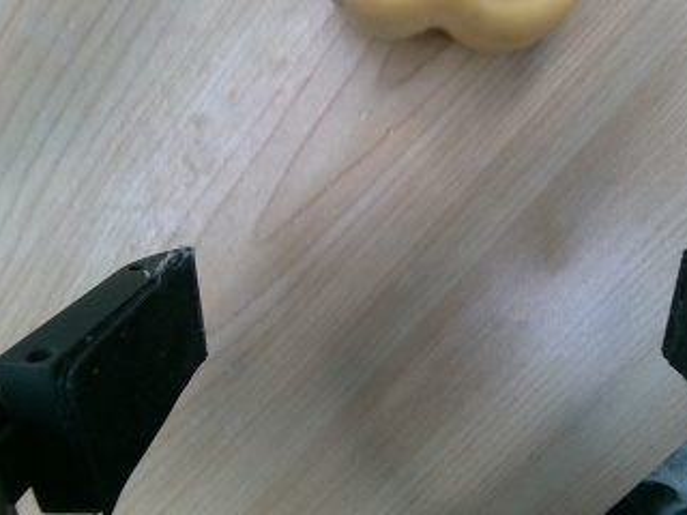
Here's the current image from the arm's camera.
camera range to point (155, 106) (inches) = 4.7
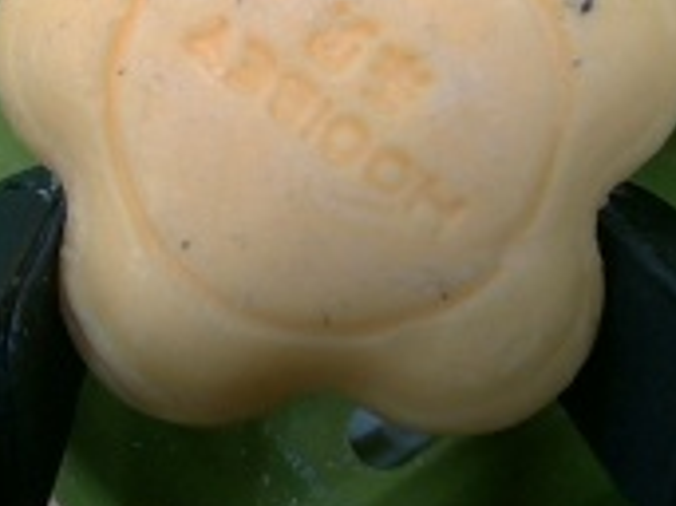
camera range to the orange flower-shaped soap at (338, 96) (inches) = 2.4
